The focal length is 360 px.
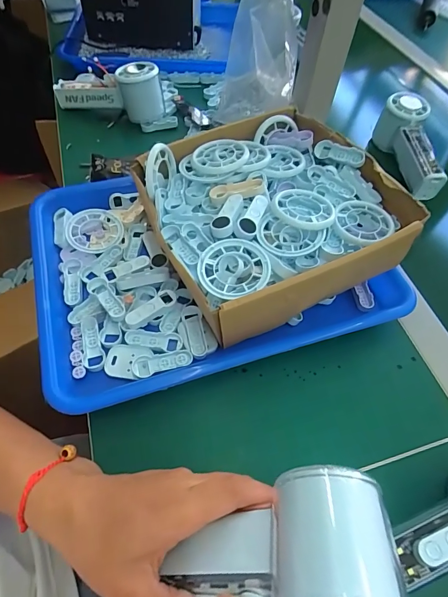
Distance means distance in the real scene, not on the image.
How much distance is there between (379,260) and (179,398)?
0.669 feet

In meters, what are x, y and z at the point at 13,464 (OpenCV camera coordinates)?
(-0.141, 0.111, 0.244)

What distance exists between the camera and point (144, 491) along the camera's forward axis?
0.211 meters

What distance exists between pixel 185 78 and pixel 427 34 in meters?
0.522

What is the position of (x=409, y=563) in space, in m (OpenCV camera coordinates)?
(0.112, 0.161, 0.221)

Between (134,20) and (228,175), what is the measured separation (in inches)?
17.34

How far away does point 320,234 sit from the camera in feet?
1.006

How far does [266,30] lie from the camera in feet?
1.332

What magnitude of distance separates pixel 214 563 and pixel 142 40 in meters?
0.712

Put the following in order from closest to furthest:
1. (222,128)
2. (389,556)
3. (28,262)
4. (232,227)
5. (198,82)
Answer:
(389,556) < (232,227) < (222,128) < (198,82) < (28,262)

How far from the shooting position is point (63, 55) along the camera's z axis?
566 millimetres

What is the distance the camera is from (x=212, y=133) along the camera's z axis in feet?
1.209

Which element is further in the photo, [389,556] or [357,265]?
[357,265]

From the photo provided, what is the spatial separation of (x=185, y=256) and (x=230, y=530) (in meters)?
0.199

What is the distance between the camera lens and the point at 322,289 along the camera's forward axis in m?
0.302

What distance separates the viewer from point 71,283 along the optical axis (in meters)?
0.353

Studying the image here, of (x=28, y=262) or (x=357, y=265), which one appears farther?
(x=28, y=262)

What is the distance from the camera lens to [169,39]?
0.603 m

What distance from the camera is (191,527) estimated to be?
0.647 ft

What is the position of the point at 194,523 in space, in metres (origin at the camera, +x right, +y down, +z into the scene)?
(-0.016, 0.121, 0.197)

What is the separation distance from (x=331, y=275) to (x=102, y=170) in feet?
0.946

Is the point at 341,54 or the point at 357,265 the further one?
the point at 341,54

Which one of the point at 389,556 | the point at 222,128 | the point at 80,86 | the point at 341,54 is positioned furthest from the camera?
the point at 80,86
